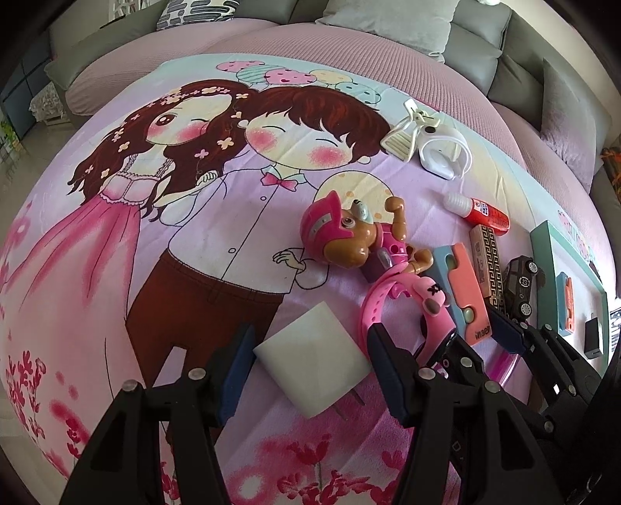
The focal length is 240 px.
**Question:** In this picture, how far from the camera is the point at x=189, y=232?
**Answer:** From where the picture was taken, the point at x=189, y=232 is about 5.4 inches away.

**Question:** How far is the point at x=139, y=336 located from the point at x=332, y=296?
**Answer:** From the point at x=139, y=336 to the point at x=332, y=296 it is 4.6 inches.

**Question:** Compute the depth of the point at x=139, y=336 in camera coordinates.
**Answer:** From the viewpoint of this photo, the point at x=139, y=336 is 4.3 inches away.

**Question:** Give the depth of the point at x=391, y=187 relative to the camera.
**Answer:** From the viewpoint of this photo, the point at x=391, y=187 is 6.8 inches away.

